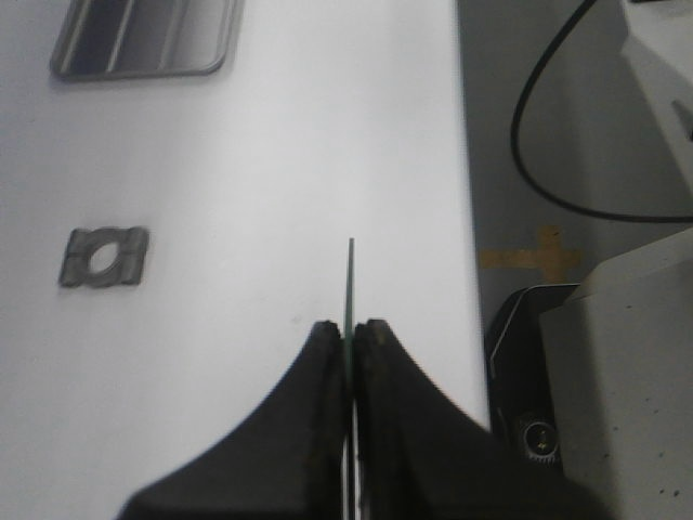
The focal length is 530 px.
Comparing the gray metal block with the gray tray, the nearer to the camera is the gray metal block.
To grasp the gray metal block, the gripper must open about 2.1 inches.
